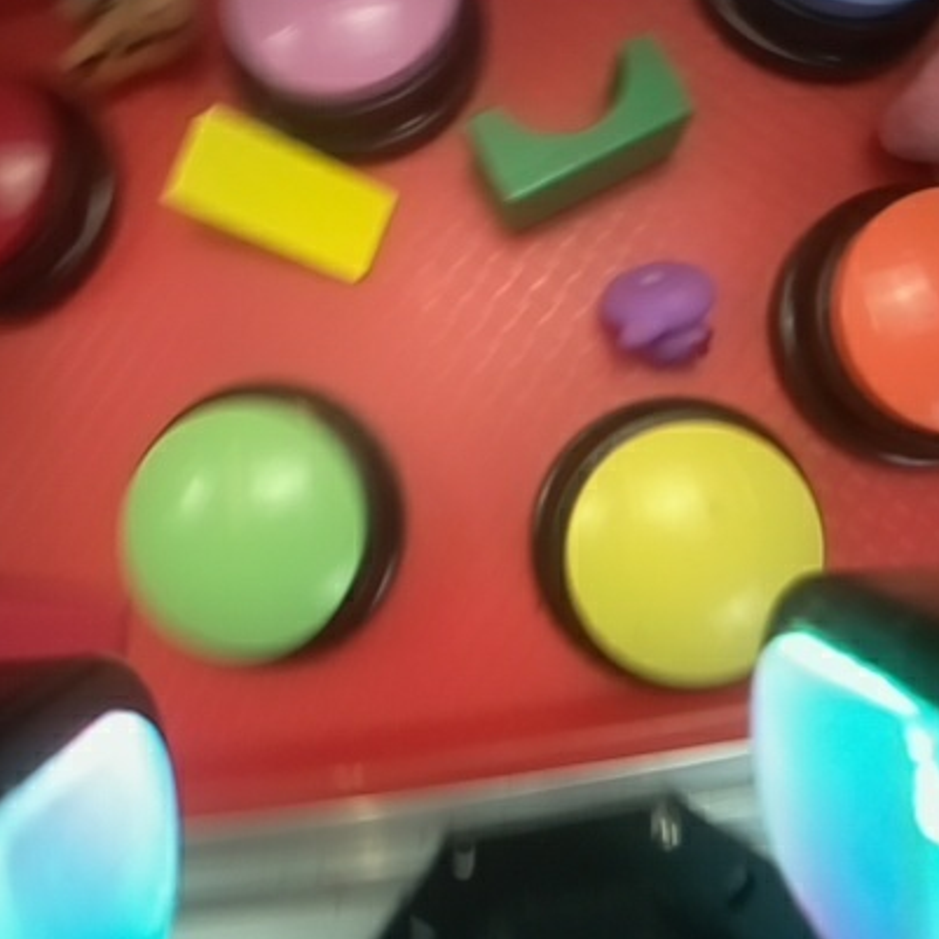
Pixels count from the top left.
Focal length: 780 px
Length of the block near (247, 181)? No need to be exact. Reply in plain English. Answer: The estimate for the length of the block near (247, 181) is 7 centimeters.
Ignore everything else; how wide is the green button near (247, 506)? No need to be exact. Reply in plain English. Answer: The real-world width of the green button near (247, 506) is close to 7 centimeters.
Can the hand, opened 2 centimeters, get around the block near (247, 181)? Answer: no
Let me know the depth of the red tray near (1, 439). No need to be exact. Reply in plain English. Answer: The red tray near (1, 439) appears at a camera distance of 26 centimeters.
